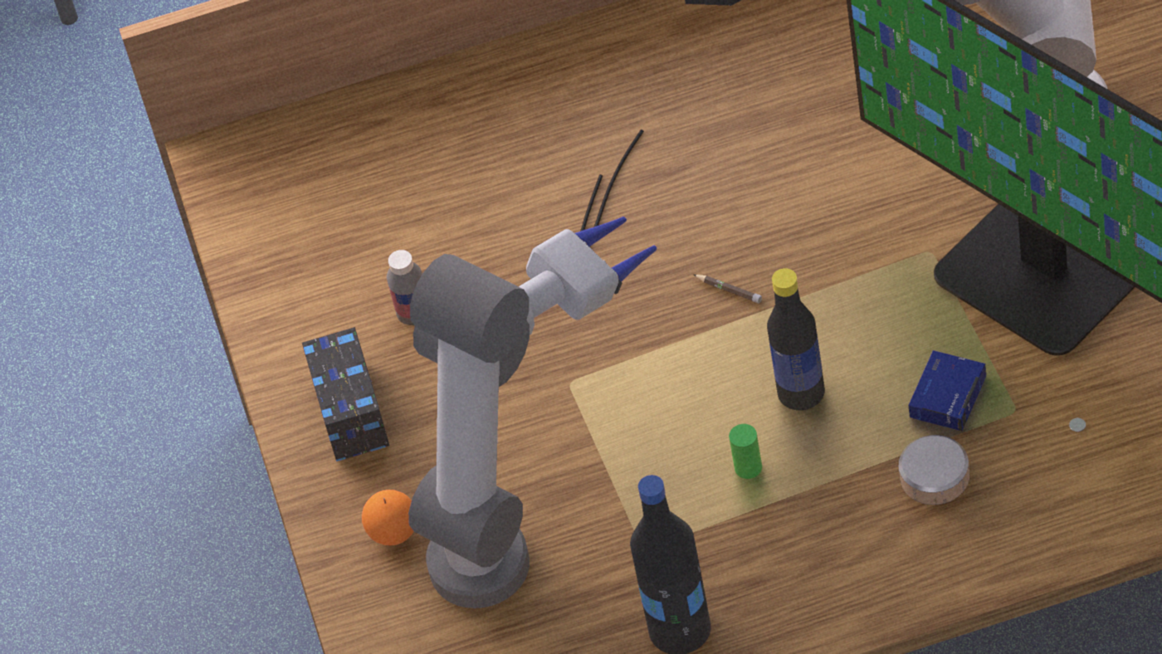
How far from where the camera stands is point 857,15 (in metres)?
5.15

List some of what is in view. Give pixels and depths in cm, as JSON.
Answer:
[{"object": "bottle", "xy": [402, 283], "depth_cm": 531.0}]

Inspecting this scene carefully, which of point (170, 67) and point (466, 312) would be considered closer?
point (466, 312)

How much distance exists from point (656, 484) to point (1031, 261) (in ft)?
2.39

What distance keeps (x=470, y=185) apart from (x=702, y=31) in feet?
1.28

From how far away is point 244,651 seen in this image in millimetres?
5888

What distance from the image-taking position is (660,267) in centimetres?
537.8

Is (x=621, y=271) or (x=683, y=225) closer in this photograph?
(x=621, y=271)

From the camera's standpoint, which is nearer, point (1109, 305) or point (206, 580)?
point (1109, 305)

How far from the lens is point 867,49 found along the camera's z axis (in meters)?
5.19

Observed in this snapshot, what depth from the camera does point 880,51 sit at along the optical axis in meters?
5.18

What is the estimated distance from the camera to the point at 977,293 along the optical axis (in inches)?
207.64

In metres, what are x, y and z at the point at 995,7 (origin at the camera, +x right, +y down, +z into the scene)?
(0.518, -0.399, 5.227)

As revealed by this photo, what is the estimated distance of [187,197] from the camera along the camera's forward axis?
18.218 feet

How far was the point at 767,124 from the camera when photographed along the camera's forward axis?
5.50m

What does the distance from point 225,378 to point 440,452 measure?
1285mm

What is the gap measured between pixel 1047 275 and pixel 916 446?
319 millimetres

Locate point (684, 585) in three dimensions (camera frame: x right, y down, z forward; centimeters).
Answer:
(12.1, 30.3, 490.9)
